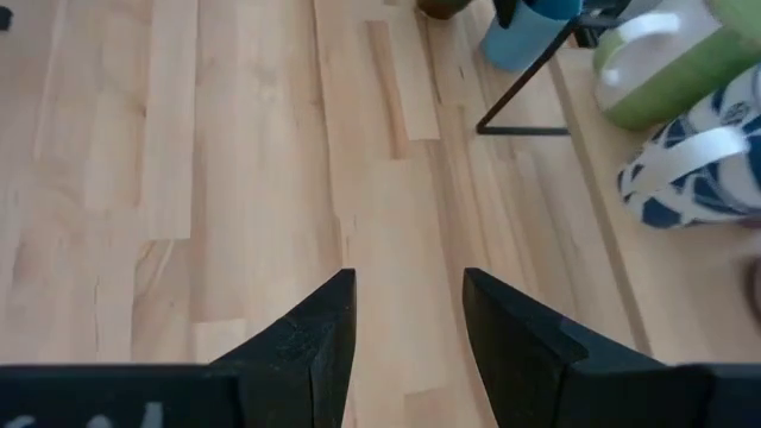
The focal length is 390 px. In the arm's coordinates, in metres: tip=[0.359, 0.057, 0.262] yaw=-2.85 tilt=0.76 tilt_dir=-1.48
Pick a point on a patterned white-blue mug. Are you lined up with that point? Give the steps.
Patterned white-blue mug: pixel (715, 130)
Going straight down, the gripper lands at: (332, 344)
Error right in the image ≈ 0.181 m
Error up in the image ≈ 0.099 m
Image right, in the arm's axes = (cos(yaw), sin(yaw)) = (cos(-2.85), sin(-2.85)) = (-0.958, -0.287)
Image up, in the arm's axes = (-sin(yaw), cos(yaw)) = (0.287, -0.958)
Move = error right × image right + error up × image up = 0.181 × (-0.958, -0.287) + 0.099 × (0.287, -0.958) = (-0.145, -0.147) m
New position = tip + move = (0.359, 0.057) + (-0.145, -0.147) = (0.214, -0.090) m
Distance to move = √((-0.145)² + (-0.147)²) = 0.206 m
Lined up (within 0.02 m)? 0.206 ≥ 0.02, so no
